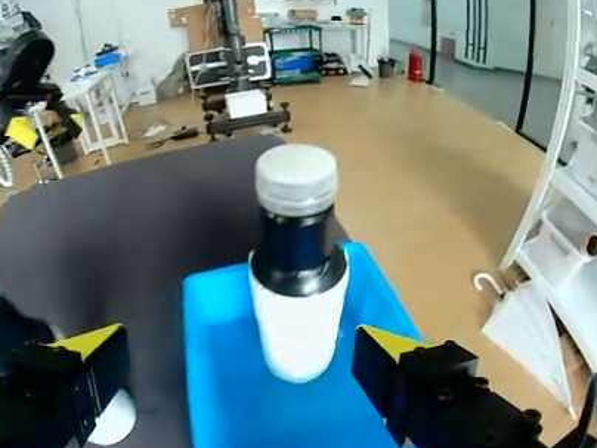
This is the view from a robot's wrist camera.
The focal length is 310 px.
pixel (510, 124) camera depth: 266.5 centimeters
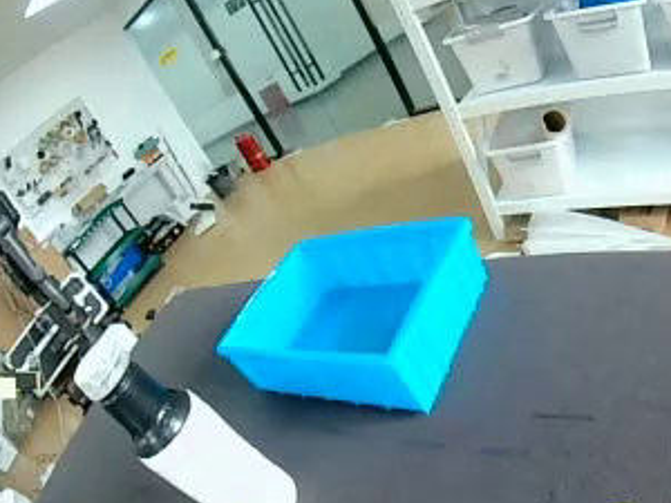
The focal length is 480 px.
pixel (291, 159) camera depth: 440.3 centimeters
